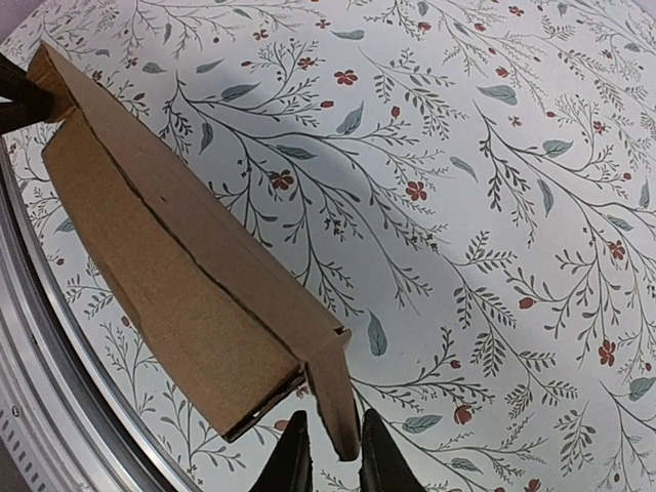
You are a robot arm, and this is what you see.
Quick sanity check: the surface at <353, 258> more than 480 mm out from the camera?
no
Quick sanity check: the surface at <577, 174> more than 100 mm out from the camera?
yes
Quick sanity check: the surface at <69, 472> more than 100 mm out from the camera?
yes
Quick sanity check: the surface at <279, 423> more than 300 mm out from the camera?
no
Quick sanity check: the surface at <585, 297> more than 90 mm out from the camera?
yes
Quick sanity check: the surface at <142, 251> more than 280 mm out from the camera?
no
